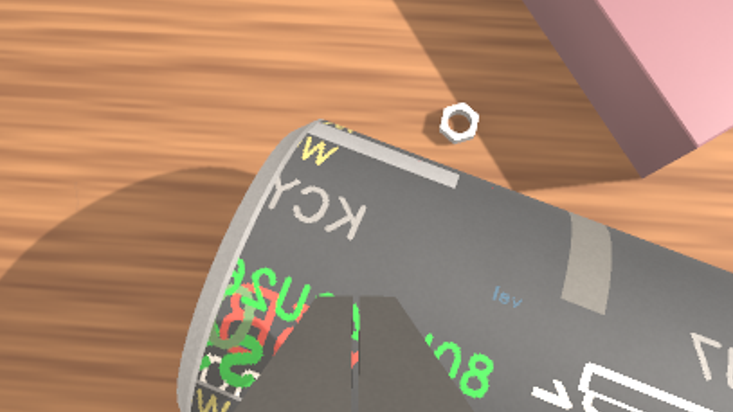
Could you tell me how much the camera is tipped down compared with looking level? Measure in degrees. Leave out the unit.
82
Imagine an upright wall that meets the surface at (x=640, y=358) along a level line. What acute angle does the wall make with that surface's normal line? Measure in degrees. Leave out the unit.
19
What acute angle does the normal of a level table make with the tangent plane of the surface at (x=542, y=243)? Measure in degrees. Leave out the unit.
49
